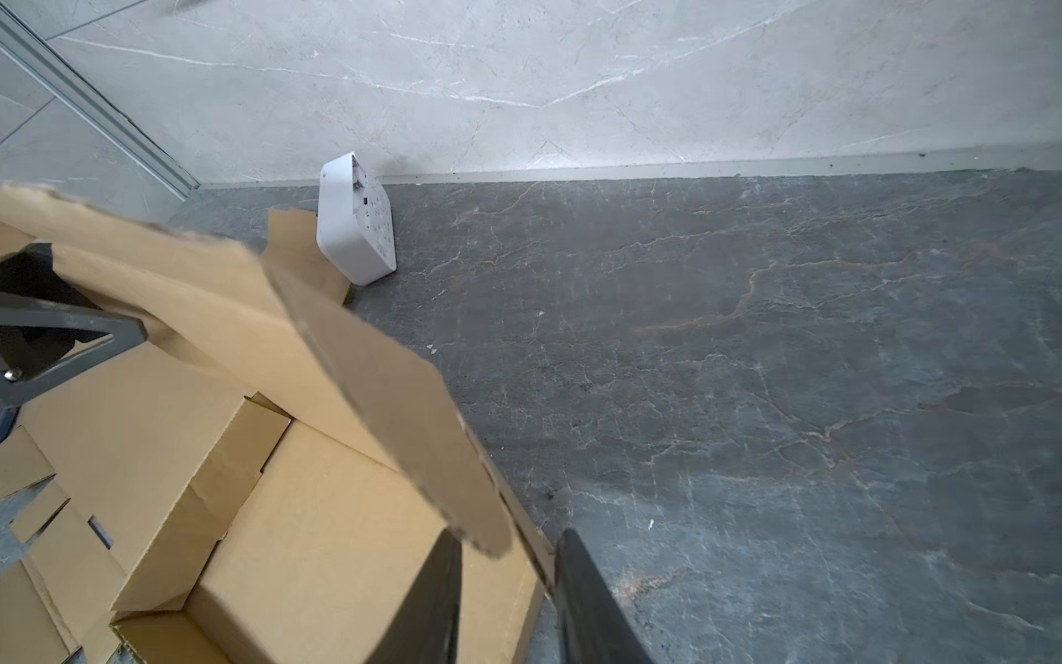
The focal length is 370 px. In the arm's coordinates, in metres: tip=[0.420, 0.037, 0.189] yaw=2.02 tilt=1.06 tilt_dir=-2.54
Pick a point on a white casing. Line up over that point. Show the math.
White casing: pixel (355, 238)
Going straight down, the gripper lands at: (576, 570)
Error right in the picture ≈ -0.177 m
Error up in the picture ≈ 0.261 m
Picture right, in the arm's axes = (cos(yaw), sin(yaw)) = (cos(2.02), sin(2.02)) = (-0.434, 0.901)
Picture up, in the arm's axes = (-sin(yaw), cos(yaw)) = (-0.901, -0.434)
Move = error right · picture right + error up · picture up = -0.177 · (-0.434, 0.901) + 0.261 · (-0.901, -0.434) = (-0.158, -0.273) m
Target = tip + move = (0.420, 0.037) + (-0.158, -0.273) = (0.262, -0.236) m
Distance to move = √((-0.158)² + (-0.273)²) = 0.315 m
Already lined up (within 0.02 m)? 0.315 ≥ 0.02, so no
